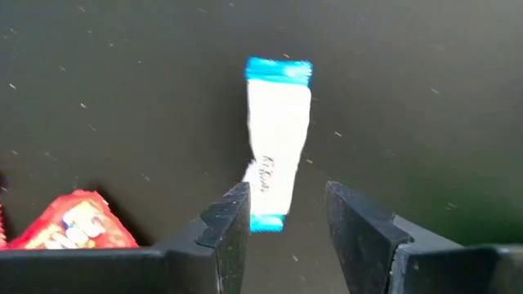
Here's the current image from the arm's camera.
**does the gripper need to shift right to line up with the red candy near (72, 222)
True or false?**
false

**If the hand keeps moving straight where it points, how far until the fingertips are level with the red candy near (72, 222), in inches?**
1.3

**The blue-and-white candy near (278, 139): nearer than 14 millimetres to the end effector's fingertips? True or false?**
false

